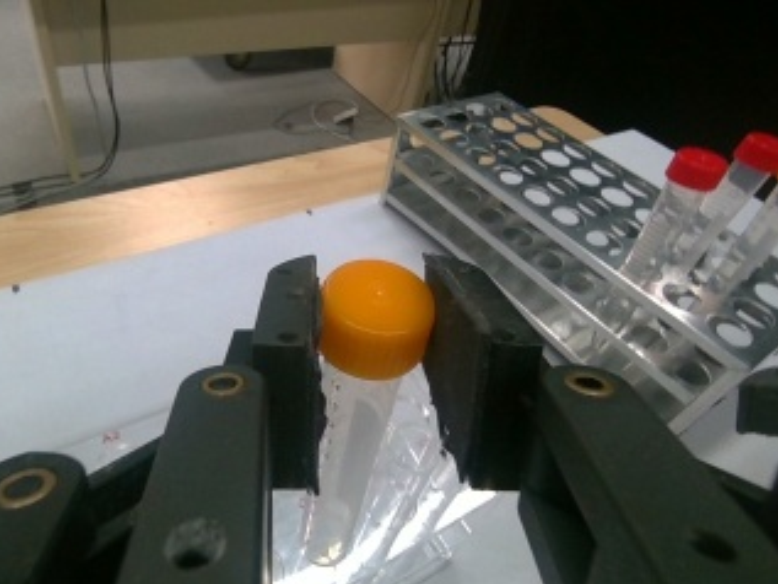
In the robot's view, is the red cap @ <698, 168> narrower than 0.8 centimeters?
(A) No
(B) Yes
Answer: A
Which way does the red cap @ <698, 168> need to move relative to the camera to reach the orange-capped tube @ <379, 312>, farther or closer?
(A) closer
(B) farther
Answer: A
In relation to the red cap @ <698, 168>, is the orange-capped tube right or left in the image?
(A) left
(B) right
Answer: A
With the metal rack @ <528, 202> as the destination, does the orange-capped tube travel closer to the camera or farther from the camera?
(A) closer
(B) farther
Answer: B
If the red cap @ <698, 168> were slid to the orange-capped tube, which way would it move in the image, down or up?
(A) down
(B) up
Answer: A
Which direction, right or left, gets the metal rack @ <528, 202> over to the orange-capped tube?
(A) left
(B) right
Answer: A
